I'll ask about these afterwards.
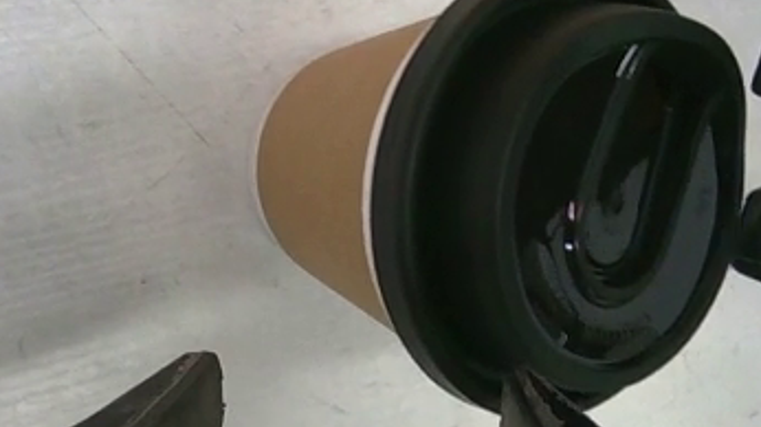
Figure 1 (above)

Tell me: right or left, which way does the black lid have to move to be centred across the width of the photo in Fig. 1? Left.
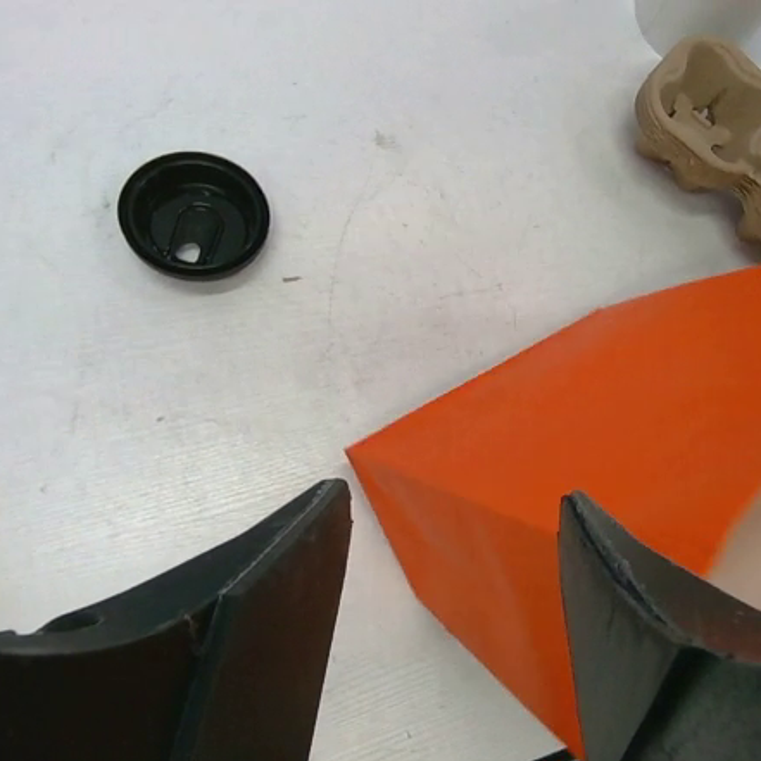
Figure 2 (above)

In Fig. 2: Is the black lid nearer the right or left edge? Left.
